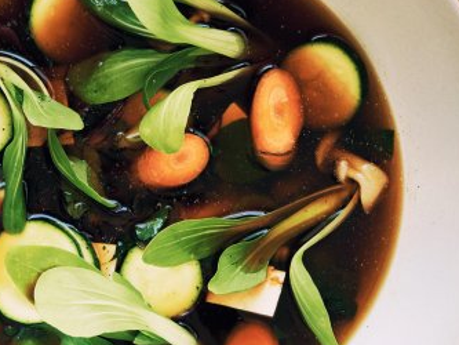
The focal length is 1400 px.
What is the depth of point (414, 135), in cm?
54.5
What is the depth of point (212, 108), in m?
0.558
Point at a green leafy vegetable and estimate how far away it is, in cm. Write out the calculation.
Pixel: (219, 231)
Opposite edges: (144, 257), (345, 189)
Apparent size = √((345 − 144)² + (257 − 189)²) = 212 px
Real size ≈ 8.1 cm
Depth = focal length × real size / apparent size = 1400 × 8.1 / 212 = 53.5 cm
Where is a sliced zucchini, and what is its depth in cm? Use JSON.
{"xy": [4, 280], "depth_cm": 55.0}
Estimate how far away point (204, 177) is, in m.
0.557
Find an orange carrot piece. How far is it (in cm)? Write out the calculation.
Pixel: (276, 119)
Opposite edges: (274, 170), (277, 68)
Apparent size = √((277 − 274)² + (170 − 68)²) = 102 px
Real size ≈ 4.0 cm
Depth = focal length × real size / apparent size = 1400 × 4.0 / 102 = 54.9 cm
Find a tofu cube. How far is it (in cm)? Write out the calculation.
Pixel: (255, 296)
Opposite edges: (208, 302), (281, 287)
Apparent size = √((281 − 208)² + (302 − 287)²) = 75 px
Real size ≈ 2.9 cm
Depth = focal length × real size / apparent size = 1400 × 2.9 / 75 = 54.1 cm
